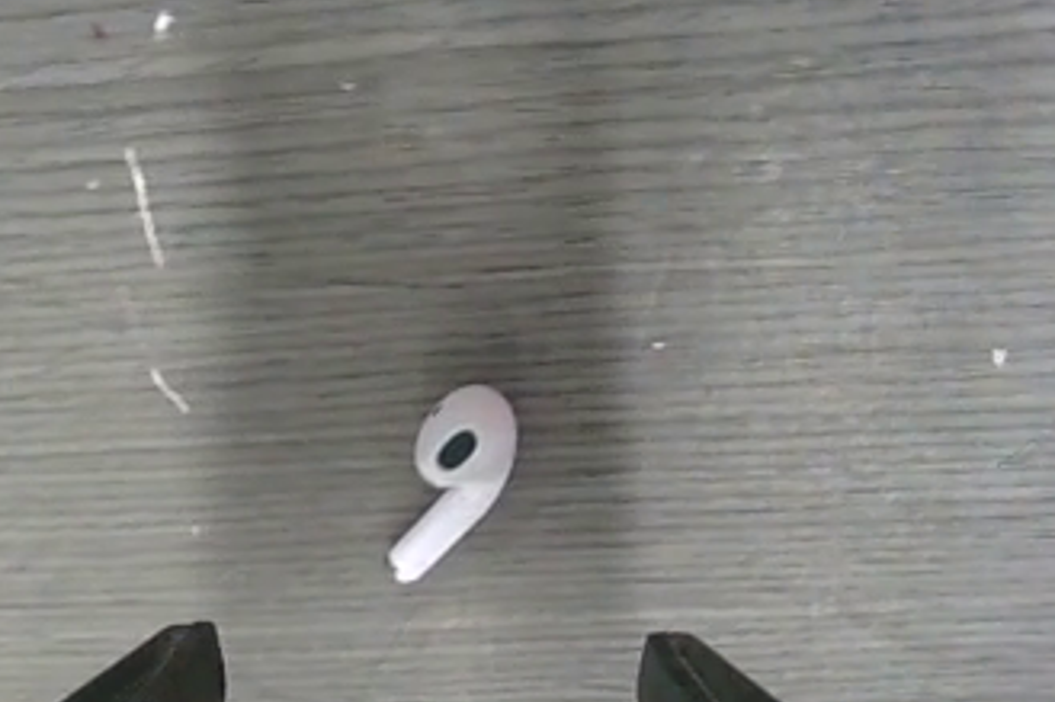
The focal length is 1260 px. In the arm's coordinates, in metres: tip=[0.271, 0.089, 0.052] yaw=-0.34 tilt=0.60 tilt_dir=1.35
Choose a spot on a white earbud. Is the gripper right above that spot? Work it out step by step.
White earbud: at (456, 469)
Going straight down, the gripper lands at: (452, 552)
Gap right in the picture ≈ 0.001 m
Gap up in the picture ≈ 0.015 m
Picture right, in the arm's axes = (cos(yaw), sin(yaw)) = (cos(-0.34), sin(-0.34)) = (0.943, -0.333)
Picture up, in the arm's axes = (-sin(yaw), cos(yaw)) = (0.333, 0.943)
Move = gap right × picture right + gap up × picture up = 0.001 × (0.943, -0.333) + 0.015 × (0.333, 0.943) = (0.006, 0.014) m
Goal = tip + move = (0.271, 0.089) + (0.006, 0.014) = (0.277, 0.103) m
Length of the move = √(0.006² + 0.014²) = 0.015 m
Lined up (within 0.02 m)? 0.015 < 0.02, so yes
